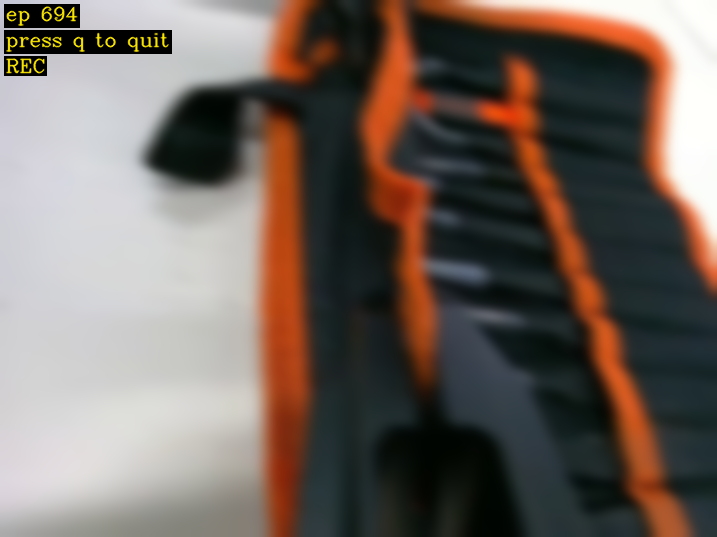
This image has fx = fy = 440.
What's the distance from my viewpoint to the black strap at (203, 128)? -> Approximately 12.3 centimetres.
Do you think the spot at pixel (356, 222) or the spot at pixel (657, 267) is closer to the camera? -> The spot at pixel (356, 222).
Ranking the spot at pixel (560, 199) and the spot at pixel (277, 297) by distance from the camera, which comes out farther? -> The spot at pixel (560, 199) is further away.
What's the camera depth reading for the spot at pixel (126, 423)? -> It's 9.6 centimetres away.
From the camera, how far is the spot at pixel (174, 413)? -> Its depth is about 9.8 centimetres.
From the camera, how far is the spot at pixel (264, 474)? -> Looks like 9.5 centimetres.
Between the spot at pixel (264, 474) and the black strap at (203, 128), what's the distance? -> Best guess: 9.1 centimetres.
